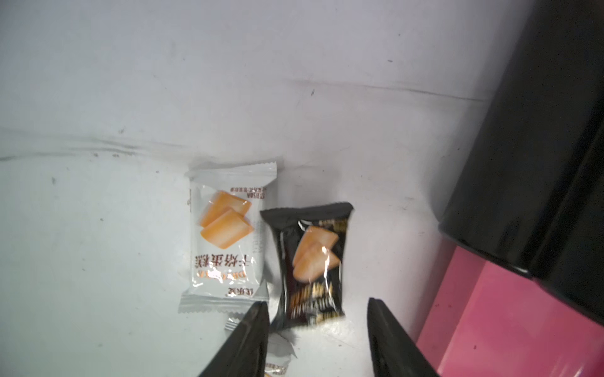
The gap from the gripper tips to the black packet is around 1.9 cm.
